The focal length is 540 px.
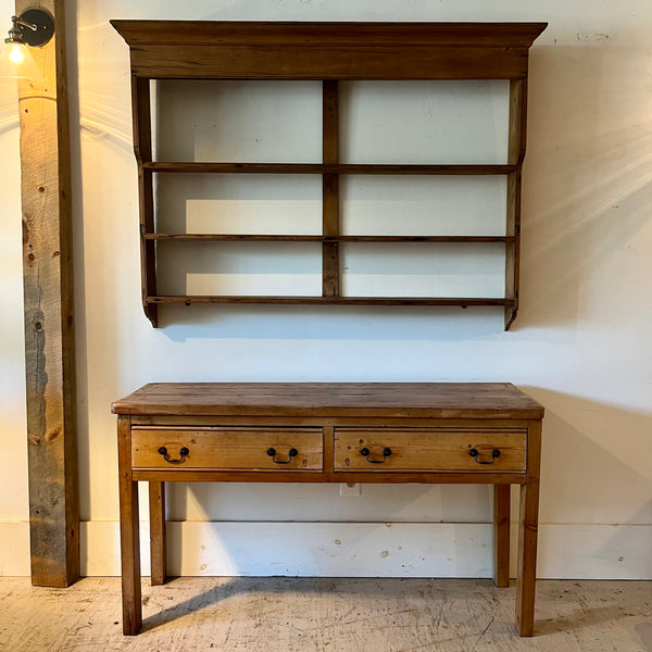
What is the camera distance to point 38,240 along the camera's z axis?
214cm

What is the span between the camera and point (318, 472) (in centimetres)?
183

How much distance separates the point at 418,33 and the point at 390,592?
2.12 metres

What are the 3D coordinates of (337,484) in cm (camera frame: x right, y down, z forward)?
(5, 67, 229)

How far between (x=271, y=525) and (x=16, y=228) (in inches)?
63.0

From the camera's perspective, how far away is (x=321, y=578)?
7.43 ft

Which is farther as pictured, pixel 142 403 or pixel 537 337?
pixel 537 337

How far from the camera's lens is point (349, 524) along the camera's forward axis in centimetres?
227

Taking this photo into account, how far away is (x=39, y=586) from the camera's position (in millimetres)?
2205

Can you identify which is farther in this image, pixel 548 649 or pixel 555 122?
pixel 555 122

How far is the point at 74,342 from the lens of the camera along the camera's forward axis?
2.24 m

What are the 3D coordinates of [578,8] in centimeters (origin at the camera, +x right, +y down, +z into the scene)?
(99, -124, 212)

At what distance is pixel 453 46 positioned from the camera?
197cm

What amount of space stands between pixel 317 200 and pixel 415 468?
3.64ft

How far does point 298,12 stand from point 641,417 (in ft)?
7.02

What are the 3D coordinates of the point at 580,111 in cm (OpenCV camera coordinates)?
(101, -85, 215)

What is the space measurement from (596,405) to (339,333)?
3.60ft

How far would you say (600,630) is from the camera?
193cm

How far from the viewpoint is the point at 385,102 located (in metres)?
2.17

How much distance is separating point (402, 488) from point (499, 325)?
79cm
